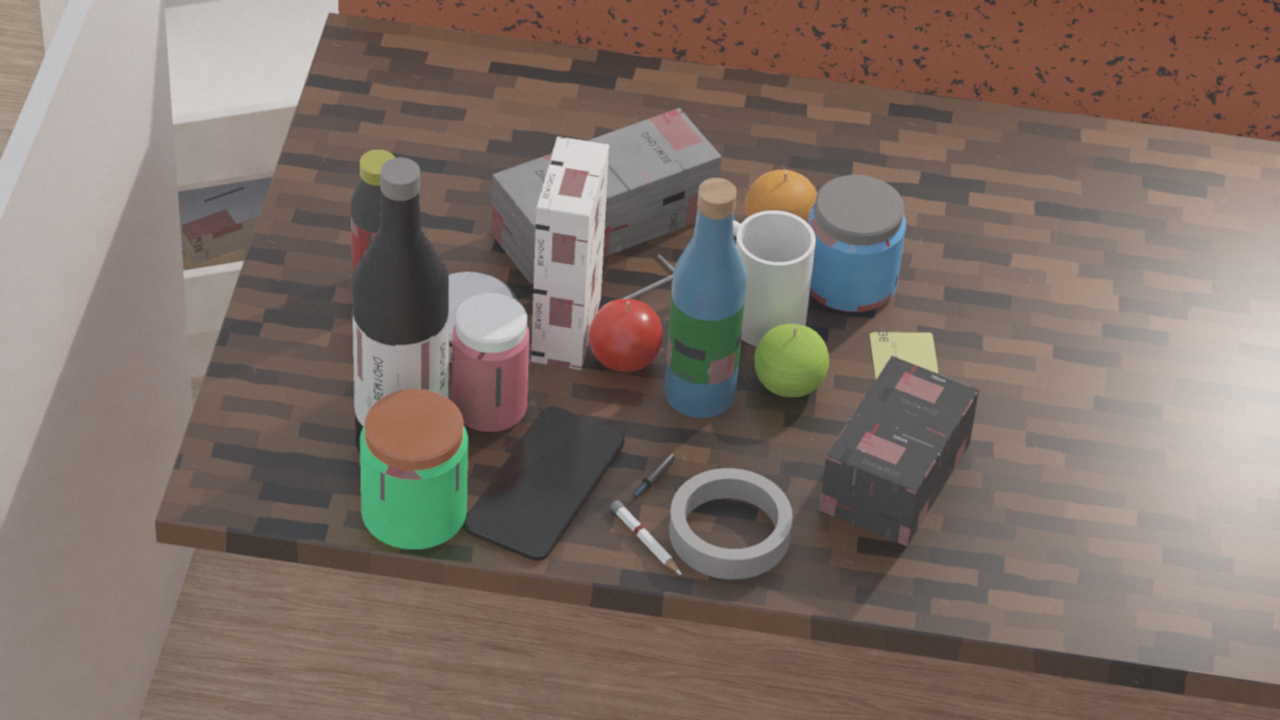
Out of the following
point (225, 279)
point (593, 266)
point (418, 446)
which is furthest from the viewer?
point (225, 279)

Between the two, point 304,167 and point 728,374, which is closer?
point 728,374

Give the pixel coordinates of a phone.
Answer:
(544,483)

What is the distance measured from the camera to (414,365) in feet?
8.63

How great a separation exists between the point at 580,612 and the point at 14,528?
35.78 inches

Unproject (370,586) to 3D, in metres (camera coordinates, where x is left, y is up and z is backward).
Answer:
(0.296, -0.249, -3.652)

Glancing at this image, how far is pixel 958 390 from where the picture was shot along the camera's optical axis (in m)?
2.72

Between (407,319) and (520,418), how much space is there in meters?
0.20

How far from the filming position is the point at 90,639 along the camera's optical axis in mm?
3231

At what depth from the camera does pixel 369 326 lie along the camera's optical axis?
8.555ft

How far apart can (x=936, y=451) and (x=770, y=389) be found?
0.18 m

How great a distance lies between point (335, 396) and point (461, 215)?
245 millimetres

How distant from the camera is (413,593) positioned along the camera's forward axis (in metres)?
3.65

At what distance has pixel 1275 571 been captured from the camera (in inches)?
105.92

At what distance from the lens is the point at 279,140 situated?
11.342 ft

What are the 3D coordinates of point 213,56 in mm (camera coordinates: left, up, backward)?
(463, 329, -3606)

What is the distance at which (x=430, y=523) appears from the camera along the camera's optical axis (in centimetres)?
263.7

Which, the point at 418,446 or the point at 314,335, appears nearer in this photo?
the point at 418,446
